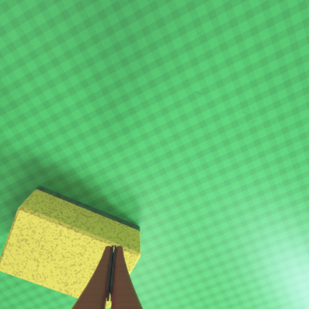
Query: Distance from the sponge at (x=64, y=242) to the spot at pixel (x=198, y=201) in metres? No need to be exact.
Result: 0.12 m
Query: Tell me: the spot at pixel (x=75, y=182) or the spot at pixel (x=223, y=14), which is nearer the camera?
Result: the spot at pixel (x=223, y=14)
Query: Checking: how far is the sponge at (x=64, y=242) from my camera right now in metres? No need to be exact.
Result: 0.17 m
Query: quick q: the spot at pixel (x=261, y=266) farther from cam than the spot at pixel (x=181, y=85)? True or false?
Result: true
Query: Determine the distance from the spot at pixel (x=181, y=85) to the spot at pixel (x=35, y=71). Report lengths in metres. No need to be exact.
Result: 0.11 m
